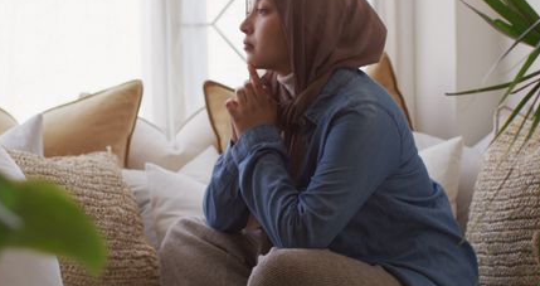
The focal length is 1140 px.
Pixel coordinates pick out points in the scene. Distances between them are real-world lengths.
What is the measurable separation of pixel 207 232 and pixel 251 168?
1.03 ft

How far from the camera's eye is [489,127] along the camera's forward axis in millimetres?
3872

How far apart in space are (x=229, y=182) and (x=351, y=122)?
366 mm

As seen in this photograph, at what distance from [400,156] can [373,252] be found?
0.22 meters

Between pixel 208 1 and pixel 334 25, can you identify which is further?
pixel 208 1

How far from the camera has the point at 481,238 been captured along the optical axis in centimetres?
284

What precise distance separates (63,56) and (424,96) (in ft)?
4.05

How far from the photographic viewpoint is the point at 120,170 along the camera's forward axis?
2.89 meters

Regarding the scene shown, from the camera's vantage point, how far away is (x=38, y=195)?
474 mm

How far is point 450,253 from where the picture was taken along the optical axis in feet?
8.30

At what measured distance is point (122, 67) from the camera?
141 inches

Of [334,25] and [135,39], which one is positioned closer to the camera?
[334,25]

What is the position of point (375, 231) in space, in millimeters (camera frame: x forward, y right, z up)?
(2487, 230, -192)

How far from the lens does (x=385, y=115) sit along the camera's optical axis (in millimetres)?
2465

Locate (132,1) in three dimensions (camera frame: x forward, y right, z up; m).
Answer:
(3.61, -0.43, 0.45)

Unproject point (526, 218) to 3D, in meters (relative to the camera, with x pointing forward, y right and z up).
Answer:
(2.72, 0.61, -0.18)

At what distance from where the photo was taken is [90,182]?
2.72m

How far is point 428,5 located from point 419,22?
76mm

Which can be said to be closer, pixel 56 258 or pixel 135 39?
pixel 56 258

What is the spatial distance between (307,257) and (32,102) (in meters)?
1.39

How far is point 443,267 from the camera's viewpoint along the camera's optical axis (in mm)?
2508
